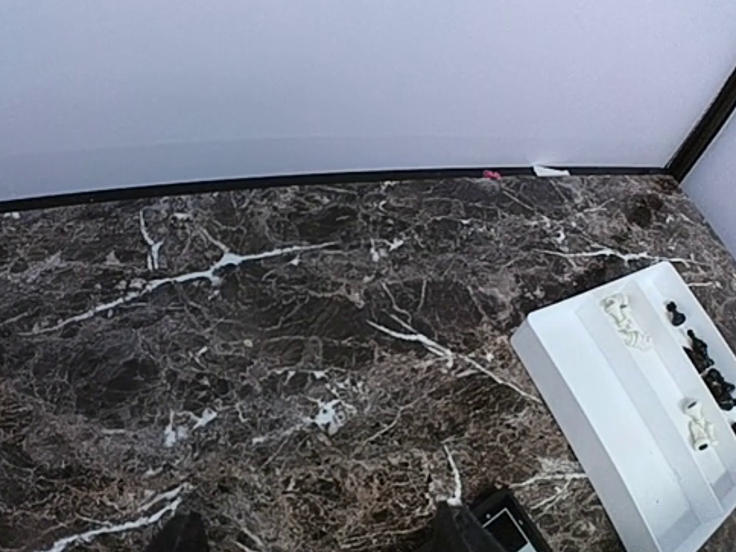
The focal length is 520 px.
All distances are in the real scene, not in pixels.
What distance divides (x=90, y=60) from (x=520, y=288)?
18.03 inches

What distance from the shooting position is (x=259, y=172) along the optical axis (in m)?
0.537

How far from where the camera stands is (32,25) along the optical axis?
0.318 m

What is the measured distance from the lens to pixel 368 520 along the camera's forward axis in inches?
13.43

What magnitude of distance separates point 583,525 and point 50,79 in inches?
22.95

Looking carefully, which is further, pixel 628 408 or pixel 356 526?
pixel 628 408

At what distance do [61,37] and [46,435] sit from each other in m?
0.312

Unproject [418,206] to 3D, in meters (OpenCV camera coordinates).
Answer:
(0.055, -0.074, 0.554)

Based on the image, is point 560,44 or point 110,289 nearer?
point 110,289

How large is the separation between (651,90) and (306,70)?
51.7 centimetres

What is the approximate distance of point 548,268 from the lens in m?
0.551

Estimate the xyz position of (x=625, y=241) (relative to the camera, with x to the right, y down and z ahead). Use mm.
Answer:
(338, -43, 628)

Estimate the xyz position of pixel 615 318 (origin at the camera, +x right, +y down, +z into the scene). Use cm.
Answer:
(27.0, 4.7, 52.6)

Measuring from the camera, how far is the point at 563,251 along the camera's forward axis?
22.67 inches

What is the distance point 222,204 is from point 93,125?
0.146 metres

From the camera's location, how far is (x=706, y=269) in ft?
2.130

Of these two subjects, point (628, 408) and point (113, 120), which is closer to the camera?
point (113, 120)

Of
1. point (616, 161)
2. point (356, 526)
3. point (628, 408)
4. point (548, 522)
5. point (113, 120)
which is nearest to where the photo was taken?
point (356, 526)

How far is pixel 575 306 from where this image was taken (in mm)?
502

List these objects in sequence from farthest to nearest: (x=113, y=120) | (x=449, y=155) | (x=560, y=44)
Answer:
(x=449, y=155) > (x=560, y=44) > (x=113, y=120)

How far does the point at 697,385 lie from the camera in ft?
1.553

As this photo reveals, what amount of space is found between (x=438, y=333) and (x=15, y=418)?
35.2cm

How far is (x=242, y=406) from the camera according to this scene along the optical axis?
36.9cm
